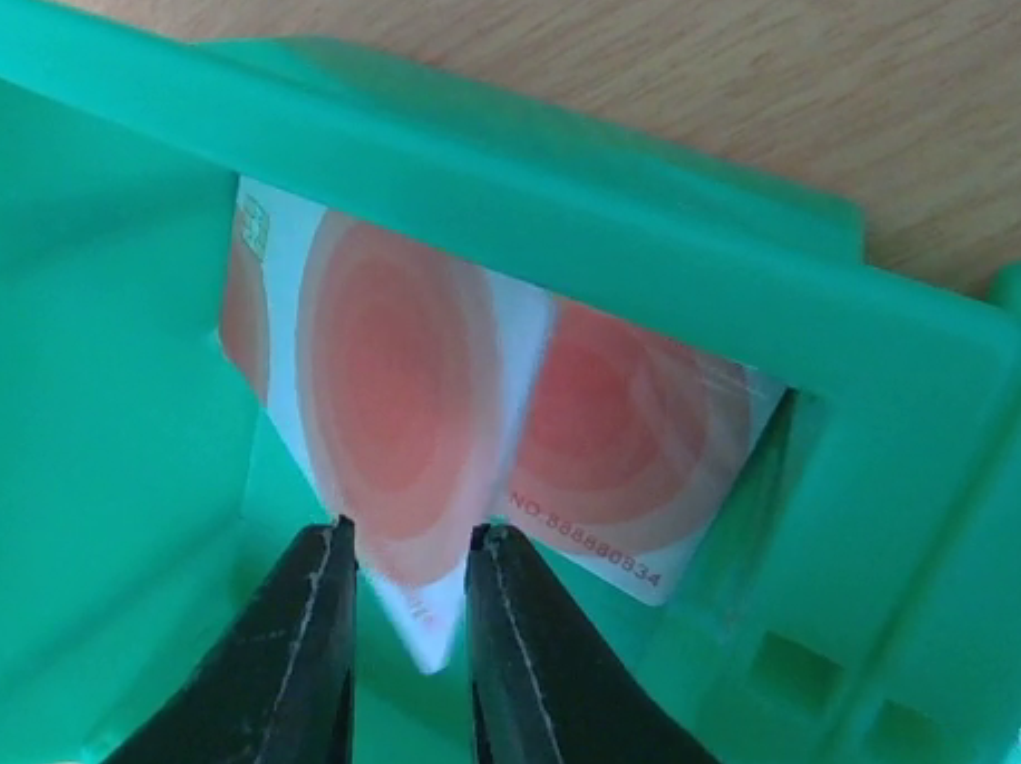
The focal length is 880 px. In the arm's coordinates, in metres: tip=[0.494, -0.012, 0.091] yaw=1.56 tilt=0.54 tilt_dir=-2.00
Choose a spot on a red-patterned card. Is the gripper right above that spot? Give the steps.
Red-patterned card: pixel (386, 375)
Going straight down, the gripper lands at: (564, 408)
Gap right in the picture ≈ -0.025 m
Gap up in the picture ≈ 0.005 m
Picture right, in the arm's axes = (cos(yaw), sin(yaw)) = (cos(1.56), sin(1.56)) = (0.011, 1.000)
Picture up, in the arm's axes = (-sin(yaw), cos(yaw)) = (-1.000, 0.011)
Move = gap right · picture right + gap up · picture up = -0.025 · (0.011, 1.000) + 0.005 · (-1.000, 0.011) = (-0.005, -0.025) m
Goal = tip + move = (0.494, -0.012) + (-0.005, -0.025) = (0.489, -0.037) m
Distance to move = √((-0.005)² + (-0.025)²) = 0.025 m
Lined up (within 0.02 m)? 0.025 ≥ 0.02, so no
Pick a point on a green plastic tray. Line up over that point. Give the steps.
Green plastic tray: pixel (96, 399)
Going straight down, the gripper lands at: (564, 408)
Gap right in the picture ≈ -0.072 m
Gap up in the picture ≈ -0.003 m
Picture right, in the arm's axes = (cos(yaw), sin(yaw)) = (cos(1.56), sin(1.56)) = (0.011, 1.000)
Picture up, in the arm's axes = (-sin(yaw), cos(yaw)) = (-1.000, 0.011)
Move = gap right · picture right + gap up · picture up = -0.072 · (0.011, 1.000) + (-0.003) · (-1.000, 0.011) = (0.002, -0.072) m
Goal = tip + move = (0.494, -0.012) + (0.002, -0.072) = (0.496, -0.084) m
Distance to move = √(0.002² + (-0.072)²) = 0.072 m
Lined up already (within 0.02 m)? 0.072 ≥ 0.02, so no
